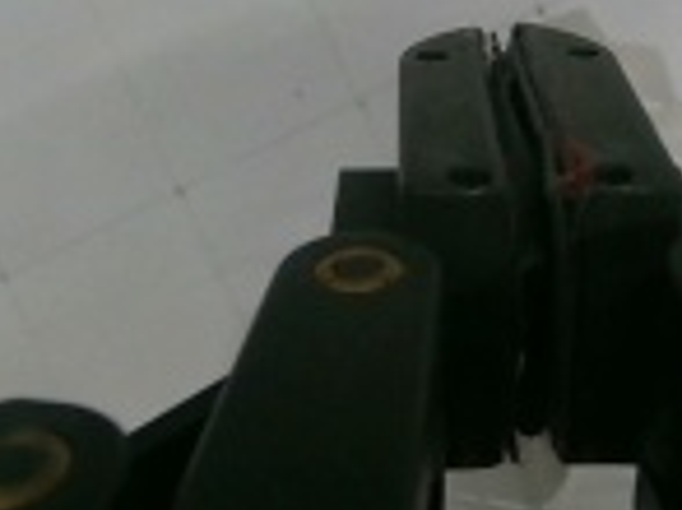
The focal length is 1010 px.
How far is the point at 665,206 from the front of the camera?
0.079 meters

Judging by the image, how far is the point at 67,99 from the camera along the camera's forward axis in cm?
15.5

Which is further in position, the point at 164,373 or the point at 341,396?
the point at 164,373

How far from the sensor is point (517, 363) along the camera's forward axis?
0.084m

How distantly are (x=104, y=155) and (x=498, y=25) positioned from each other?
62 millimetres

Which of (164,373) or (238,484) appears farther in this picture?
(164,373)

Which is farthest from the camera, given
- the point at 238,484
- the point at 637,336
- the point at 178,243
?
the point at 178,243

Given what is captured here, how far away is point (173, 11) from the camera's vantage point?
0.152m

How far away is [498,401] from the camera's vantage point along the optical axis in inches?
3.30

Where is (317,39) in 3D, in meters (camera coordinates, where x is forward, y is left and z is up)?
(0.150, 0.003, 0.032)

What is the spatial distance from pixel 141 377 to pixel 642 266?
0.094m

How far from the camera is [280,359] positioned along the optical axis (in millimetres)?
67

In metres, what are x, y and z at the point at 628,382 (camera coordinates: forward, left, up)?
(0.083, -0.024, -0.011)

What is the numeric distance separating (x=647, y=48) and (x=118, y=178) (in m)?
0.082

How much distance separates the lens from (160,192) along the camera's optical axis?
15.4 centimetres

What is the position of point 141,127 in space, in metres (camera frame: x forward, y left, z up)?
(0.154, 0.030, 0.019)

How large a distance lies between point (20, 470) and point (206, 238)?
0.092 metres

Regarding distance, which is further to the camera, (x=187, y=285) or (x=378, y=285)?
(x=187, y=285)

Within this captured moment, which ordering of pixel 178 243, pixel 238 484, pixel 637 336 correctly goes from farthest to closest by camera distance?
pixel 178 243 > pixel 637 336 > pixel 238 484

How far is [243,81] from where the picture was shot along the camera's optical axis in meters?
0.152

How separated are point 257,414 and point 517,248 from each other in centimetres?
3.0

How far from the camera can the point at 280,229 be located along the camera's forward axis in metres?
0.152

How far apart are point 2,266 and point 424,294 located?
0.102m
